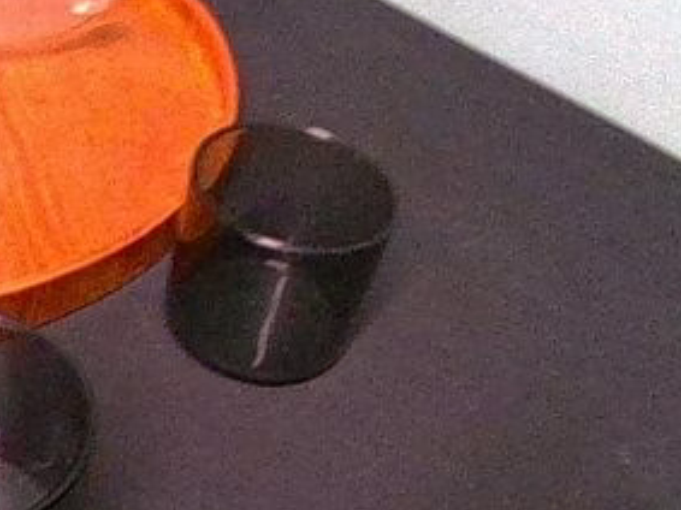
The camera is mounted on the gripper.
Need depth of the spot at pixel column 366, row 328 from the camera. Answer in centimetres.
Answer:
33.9cm.
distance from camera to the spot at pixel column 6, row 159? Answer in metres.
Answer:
0.354m.
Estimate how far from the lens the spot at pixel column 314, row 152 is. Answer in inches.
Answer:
12.8in.
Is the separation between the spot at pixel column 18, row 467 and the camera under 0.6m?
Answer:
Yes.
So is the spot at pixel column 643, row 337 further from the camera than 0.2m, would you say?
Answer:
Yes.
